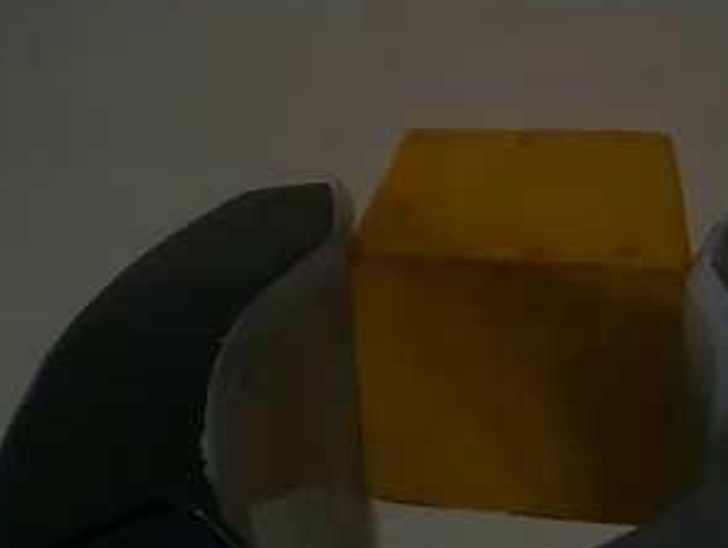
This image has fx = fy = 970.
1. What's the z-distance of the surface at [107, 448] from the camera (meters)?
About 0.080 meters.
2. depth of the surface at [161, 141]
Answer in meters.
About 0.212 meters.
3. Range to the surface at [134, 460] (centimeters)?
About 7.8 centimeters.
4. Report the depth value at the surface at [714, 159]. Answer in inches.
About 7.3 inches.
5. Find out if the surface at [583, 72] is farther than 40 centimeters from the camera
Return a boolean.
False
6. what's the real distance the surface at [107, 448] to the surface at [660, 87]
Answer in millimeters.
About 138 millimeters.
